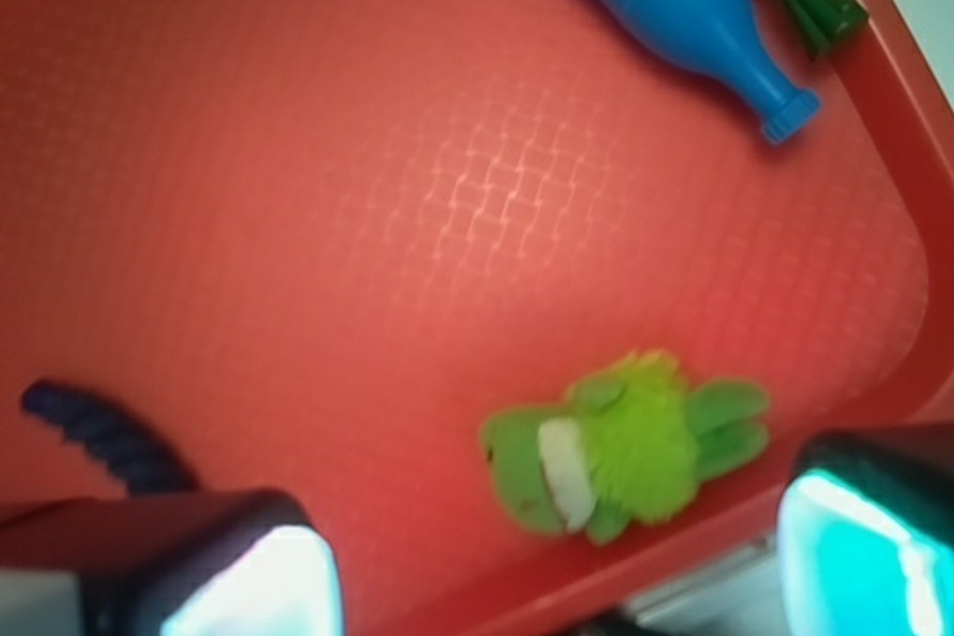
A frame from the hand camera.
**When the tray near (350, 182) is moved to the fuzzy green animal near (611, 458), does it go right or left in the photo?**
Right

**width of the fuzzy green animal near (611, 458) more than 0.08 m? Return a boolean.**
False

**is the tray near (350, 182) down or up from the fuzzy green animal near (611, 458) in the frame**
Up

